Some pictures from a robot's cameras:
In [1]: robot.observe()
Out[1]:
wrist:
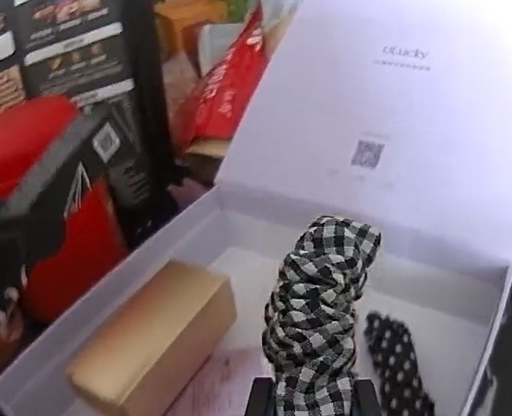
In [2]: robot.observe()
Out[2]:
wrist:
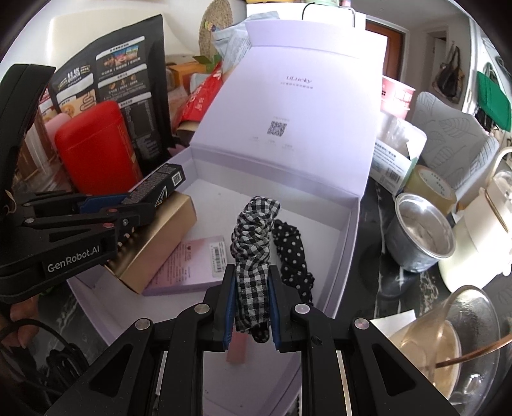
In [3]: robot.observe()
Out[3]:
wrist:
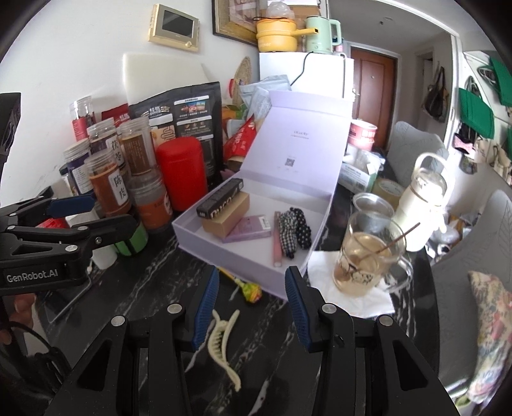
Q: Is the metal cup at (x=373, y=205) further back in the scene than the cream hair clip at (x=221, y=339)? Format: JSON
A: {"value": true}
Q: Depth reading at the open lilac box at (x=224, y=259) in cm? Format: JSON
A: {"value_cm": 28.8}
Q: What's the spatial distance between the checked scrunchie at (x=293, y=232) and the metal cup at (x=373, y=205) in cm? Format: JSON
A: {"value_cm": 21.5}
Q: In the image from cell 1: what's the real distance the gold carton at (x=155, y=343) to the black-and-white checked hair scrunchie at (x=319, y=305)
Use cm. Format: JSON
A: {"value_cm": 14.1}
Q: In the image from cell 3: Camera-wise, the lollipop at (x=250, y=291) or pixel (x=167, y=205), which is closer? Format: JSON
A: {"value": "lollipop at (x=250, y=291)"}
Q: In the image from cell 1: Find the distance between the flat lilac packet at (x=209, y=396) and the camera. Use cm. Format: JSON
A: {"value_cm": 24.3}
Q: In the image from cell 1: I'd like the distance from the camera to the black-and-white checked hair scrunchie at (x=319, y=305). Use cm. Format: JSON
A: {"value_cm": 12.0}
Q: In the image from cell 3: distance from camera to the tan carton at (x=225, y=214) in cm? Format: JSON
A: {"value_cm": 33.1}
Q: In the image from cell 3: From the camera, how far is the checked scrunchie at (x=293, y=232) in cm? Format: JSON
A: {"value_cm": 33.1}
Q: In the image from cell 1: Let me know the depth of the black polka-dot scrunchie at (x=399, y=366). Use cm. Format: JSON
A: {"value_cm": 23.0}
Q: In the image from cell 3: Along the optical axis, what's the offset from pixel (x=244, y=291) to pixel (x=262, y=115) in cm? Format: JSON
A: {"value_cm": 23.2}
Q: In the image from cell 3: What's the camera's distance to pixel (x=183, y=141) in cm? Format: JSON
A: {"value_cm": 37.5}
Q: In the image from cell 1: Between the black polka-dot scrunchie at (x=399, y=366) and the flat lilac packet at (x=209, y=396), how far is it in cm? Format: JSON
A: {"value_cm": 10.6}
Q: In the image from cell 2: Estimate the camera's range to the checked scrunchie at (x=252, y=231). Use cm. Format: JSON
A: {"value_cm": 12.2}
